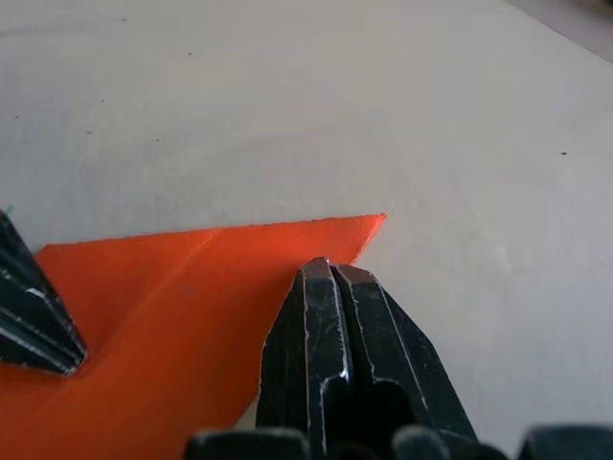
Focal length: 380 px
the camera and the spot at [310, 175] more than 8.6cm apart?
yep
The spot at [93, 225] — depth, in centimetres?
About 11.3cm.
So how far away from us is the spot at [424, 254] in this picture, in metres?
The spot at [424, 254] sits about 0.109m away.
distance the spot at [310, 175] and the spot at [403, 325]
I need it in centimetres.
Roughly 6.9cm.
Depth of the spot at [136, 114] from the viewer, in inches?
5.5in or so.
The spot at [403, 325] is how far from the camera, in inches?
Maybe 2.7in.
